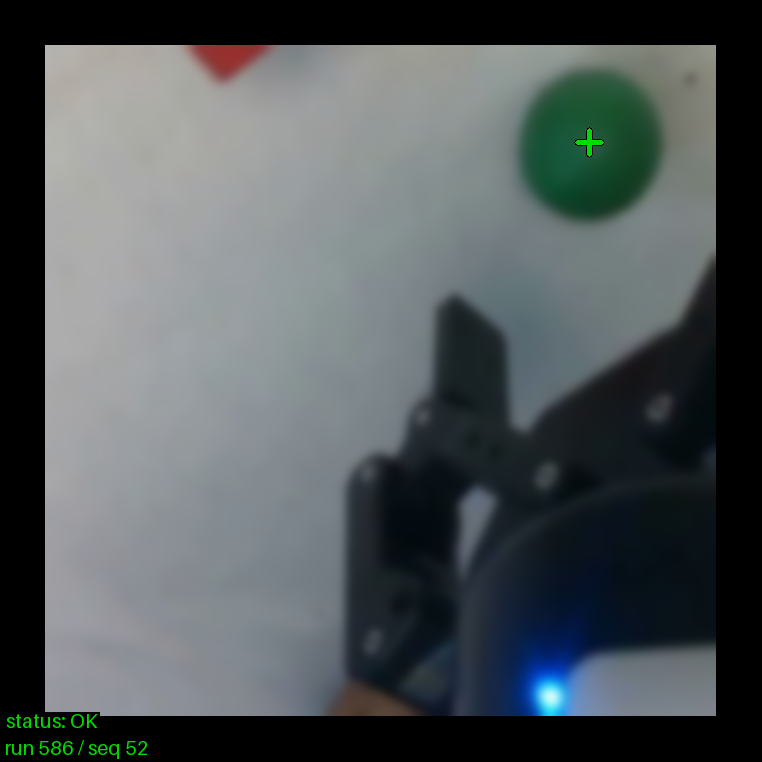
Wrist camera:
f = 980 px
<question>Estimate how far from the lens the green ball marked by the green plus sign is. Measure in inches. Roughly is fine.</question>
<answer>From the viewpoint of this photo, the green ball marked by the green plus sign is 11 inches away.</answer>
